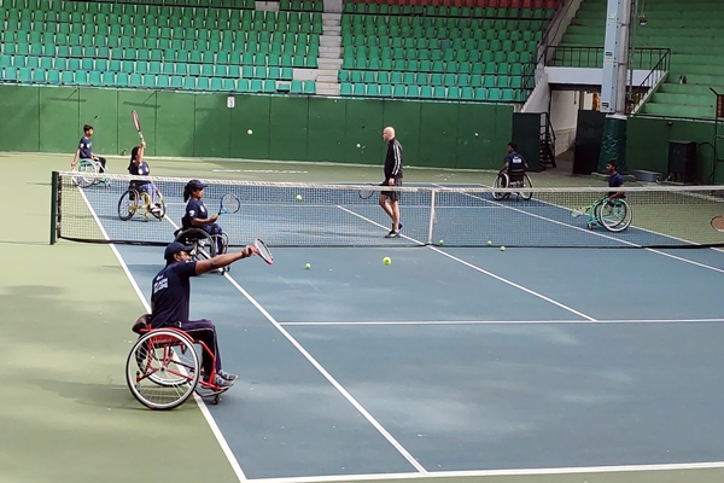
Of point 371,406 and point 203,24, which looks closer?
point 371,406

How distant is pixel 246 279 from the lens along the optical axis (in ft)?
51.3

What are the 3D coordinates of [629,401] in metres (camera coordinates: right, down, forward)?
(2.39, 1.43, 10.29)

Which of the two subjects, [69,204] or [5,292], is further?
[69,204]

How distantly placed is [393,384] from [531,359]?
6.06 feet

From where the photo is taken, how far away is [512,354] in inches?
468

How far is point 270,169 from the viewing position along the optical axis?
108 feet

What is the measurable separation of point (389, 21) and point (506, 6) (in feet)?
14.2

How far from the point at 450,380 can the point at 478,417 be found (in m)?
1.16

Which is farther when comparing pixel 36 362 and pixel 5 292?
pixel 5 292

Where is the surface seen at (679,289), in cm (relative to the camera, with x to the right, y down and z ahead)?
(447, 67, 1616)

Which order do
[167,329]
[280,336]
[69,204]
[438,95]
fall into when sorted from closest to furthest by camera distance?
[167,329] < [280,336] < [69,204] < [438,95]

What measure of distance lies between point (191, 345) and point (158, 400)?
67 cm

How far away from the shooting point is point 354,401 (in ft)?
32.6

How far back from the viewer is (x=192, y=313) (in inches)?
519

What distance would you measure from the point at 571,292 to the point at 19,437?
349 inches

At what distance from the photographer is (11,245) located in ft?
57.0

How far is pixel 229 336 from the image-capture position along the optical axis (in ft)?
39.9

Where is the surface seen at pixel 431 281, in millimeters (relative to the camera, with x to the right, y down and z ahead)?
(966, 563, 15992)

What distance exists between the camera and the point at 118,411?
9.40m

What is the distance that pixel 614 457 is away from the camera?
28.6 feet

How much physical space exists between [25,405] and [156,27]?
97.0 feet

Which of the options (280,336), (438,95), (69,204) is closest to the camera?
(280,336)
